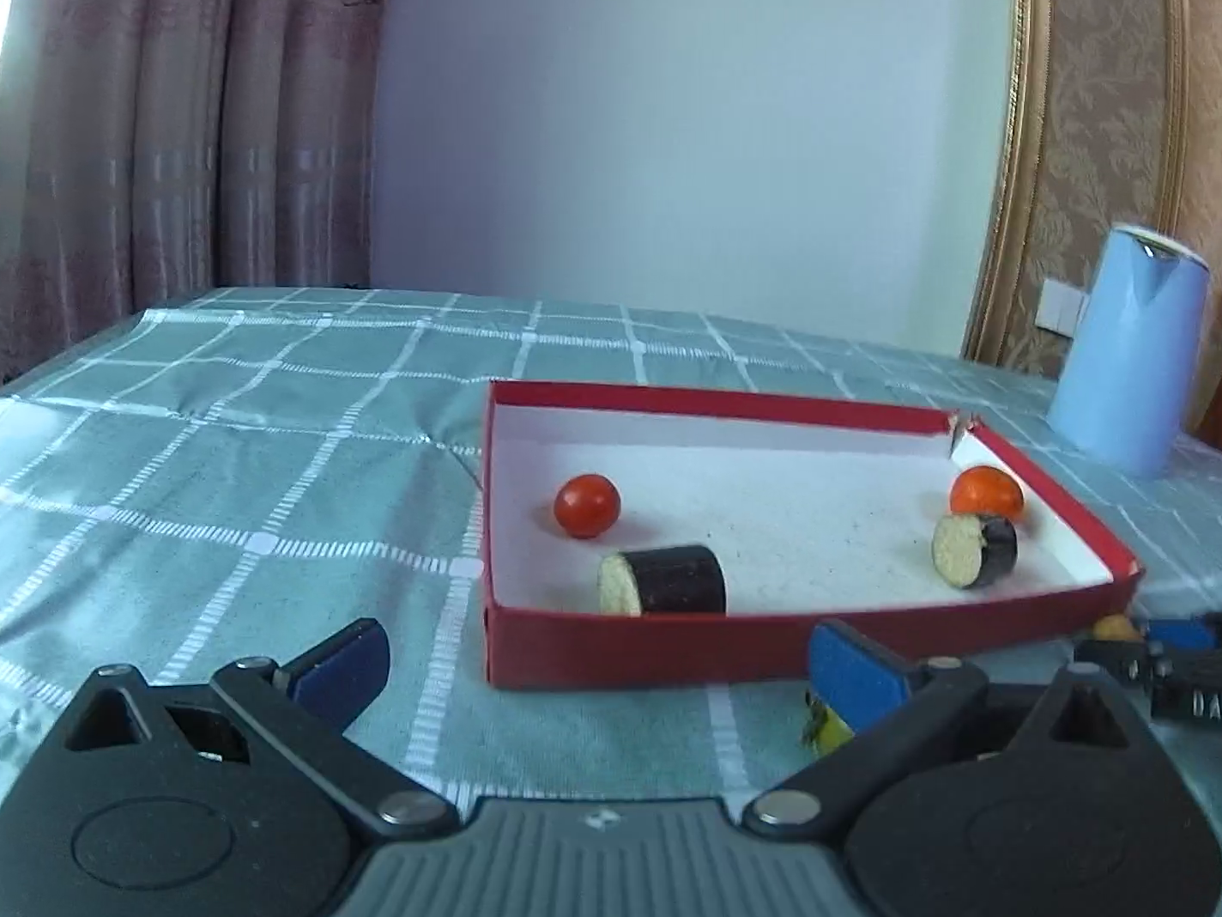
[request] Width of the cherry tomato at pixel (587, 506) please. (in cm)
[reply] roughly 2.9 centimetres
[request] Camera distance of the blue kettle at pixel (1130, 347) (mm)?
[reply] Maybe 449 millimetres.
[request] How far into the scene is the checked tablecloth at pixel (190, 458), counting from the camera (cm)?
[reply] I'd say 29.1 centimetres.
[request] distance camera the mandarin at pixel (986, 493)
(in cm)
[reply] Approximately 30.8 centimetres.
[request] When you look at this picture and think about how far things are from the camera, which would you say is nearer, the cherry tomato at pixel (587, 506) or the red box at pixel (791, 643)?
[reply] Going with the red box.
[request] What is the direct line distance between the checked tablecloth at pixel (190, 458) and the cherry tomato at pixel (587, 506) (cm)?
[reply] About 21.5 centimetres, straight-line.
